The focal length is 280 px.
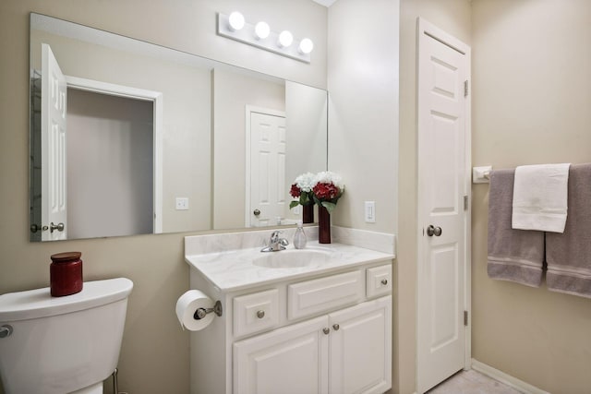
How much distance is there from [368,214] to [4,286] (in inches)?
65.9

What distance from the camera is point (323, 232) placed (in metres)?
1.82

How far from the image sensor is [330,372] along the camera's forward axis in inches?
49.9

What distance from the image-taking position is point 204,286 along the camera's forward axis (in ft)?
4.11

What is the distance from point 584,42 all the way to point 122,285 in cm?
246

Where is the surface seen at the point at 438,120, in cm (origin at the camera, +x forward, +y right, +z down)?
(167, 84, -45)

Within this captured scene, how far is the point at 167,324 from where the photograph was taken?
1.42 metres

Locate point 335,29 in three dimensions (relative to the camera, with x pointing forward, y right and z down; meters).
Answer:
(1.92, 0.27, -1.13)

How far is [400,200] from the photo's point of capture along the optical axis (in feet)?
4.92

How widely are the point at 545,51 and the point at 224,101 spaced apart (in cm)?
179

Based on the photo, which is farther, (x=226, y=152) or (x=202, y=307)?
(x=226, y=152)

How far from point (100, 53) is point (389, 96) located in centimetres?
141

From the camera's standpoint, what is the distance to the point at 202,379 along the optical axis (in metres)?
1.30

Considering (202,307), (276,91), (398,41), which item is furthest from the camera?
(276,91)

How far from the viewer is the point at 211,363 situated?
118 cm

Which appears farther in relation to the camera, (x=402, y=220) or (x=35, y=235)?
(x=402, y=220)

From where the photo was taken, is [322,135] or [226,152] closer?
[226,152]

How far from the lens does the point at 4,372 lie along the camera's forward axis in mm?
949

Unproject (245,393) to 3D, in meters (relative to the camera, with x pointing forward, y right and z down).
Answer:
(1.05, -0.19, 0.73)

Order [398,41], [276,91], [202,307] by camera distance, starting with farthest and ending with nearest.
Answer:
[276,91]
[398,41]
[202,307]

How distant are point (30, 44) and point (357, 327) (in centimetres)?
185

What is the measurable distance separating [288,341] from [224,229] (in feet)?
2.30

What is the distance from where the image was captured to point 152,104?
1.39 meters
